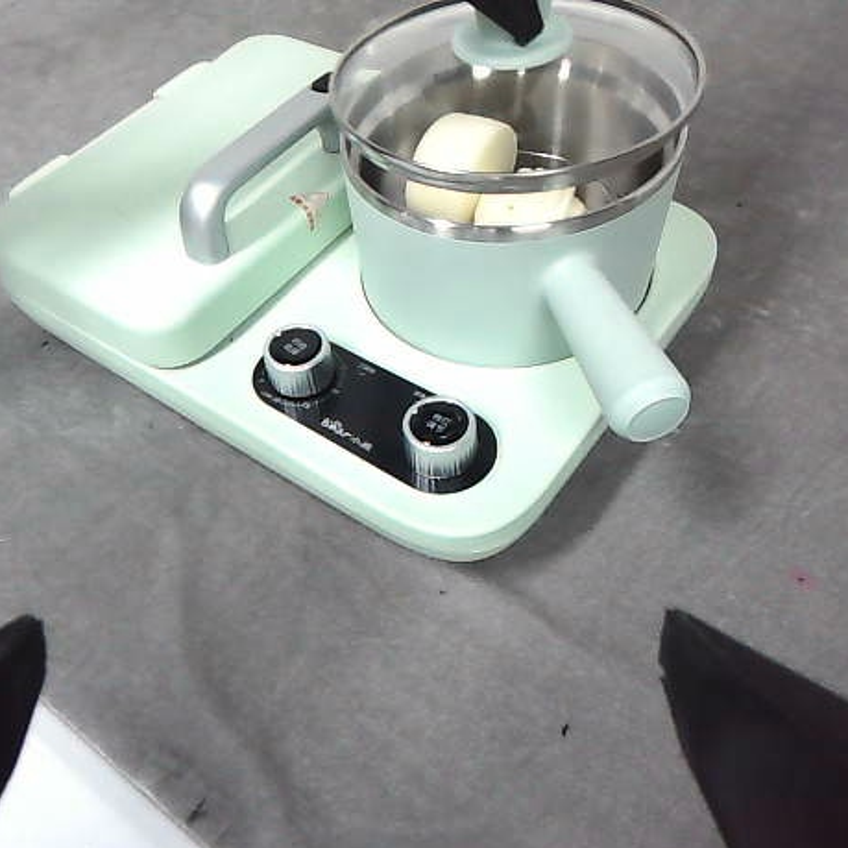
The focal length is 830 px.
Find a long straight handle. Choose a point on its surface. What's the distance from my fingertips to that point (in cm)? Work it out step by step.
Where the fingertips would meet: at (357, 640), depth: about 12.3 cm
Long straight handle: at (642, 392), depth: about 30.9 cm
Ahead = object depth - fingertip depth = 30.9 - 12.3 = 18.6 cm
Right of the fingertips: about 10.7 cm
Down from the fingertips: about -4.7 cm
Distance = sqrt(ahead^2 + right^2 + down^2) = sqrt(18.6^2 + 10.7^2 + (-4.7)^2) = 22.0 cm
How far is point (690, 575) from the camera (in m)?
0.39
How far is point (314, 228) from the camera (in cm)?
46.0
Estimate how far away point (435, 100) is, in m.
0.42
